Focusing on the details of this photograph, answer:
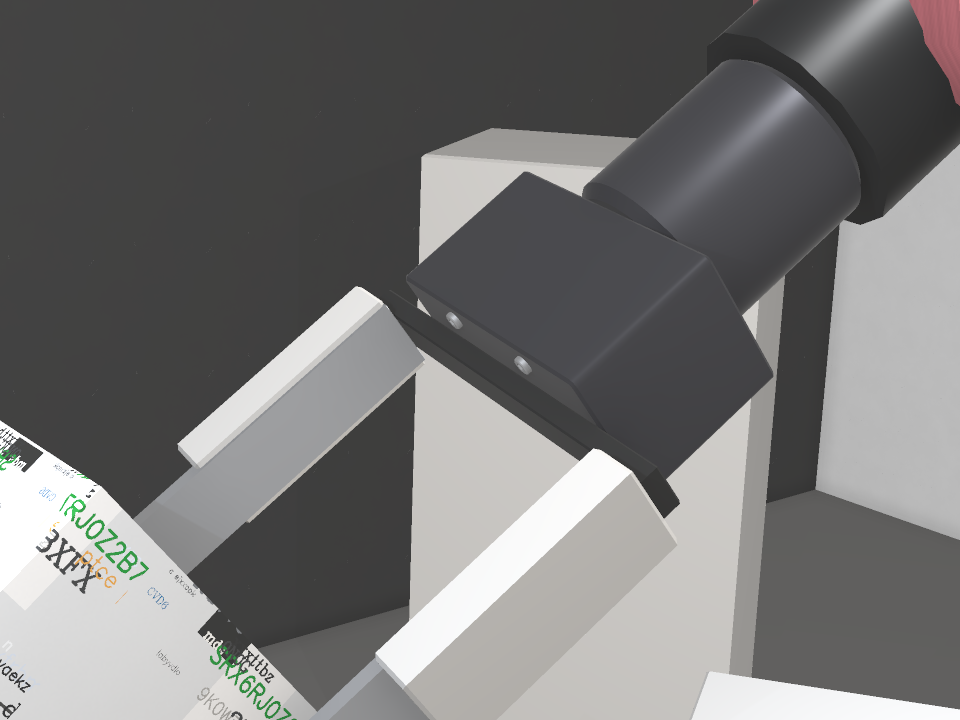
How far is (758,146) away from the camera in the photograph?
16.35 inches

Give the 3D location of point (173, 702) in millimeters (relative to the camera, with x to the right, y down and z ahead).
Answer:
(-64, 72, 350)

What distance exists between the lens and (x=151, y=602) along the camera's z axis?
0.34 metres

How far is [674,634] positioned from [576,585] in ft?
7.00

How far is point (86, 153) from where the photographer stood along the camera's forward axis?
2.92 metres

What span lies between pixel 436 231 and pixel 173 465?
3.288 ft

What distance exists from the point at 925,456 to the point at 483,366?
3.95 metres

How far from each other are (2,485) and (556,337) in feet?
0.43

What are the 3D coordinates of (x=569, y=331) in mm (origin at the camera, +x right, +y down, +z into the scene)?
(21, -7, 395)

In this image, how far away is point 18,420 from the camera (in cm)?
294.7

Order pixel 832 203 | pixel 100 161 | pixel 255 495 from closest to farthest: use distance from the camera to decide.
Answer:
pixel 832 203 → pixel 255 495 → pixel 100 161

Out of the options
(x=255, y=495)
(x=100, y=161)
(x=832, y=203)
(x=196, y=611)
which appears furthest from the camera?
(x=100, y=161)

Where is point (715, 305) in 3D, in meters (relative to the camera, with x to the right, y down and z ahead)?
(0.056, -0.013, 0.395)

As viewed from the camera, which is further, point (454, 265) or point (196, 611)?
point (454, 265)

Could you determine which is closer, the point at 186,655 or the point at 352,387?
the point at 186,655

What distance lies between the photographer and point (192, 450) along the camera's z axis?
454 mm

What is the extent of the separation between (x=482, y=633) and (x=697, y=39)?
3595 millimetres

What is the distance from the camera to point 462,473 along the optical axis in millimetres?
2487

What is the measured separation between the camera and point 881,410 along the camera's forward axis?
14.078ft

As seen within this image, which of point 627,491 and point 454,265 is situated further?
point 454,265

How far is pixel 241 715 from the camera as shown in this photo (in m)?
0.36

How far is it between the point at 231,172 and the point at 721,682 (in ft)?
7.03

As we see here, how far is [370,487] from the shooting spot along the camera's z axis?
137.72 inches
